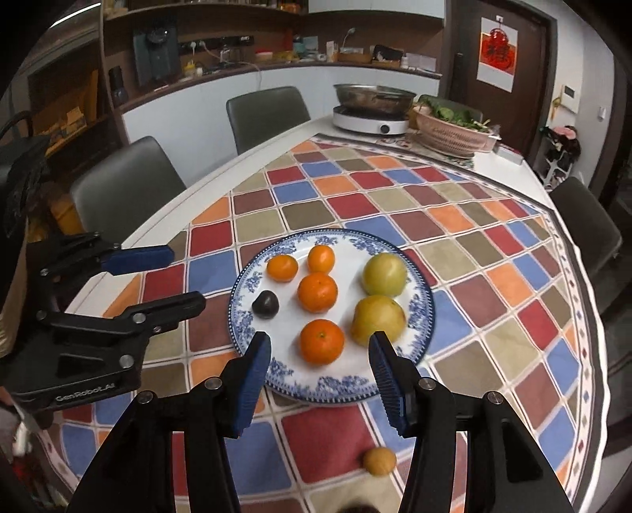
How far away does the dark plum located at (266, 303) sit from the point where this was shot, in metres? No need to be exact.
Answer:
0.23 m
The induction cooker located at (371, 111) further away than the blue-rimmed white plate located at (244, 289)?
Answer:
yes
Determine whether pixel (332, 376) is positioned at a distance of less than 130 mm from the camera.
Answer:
no
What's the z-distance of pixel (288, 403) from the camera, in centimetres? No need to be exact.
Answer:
19 cm
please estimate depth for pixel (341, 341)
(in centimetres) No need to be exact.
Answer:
20 cm
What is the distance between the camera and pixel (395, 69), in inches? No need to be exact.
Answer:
48 in
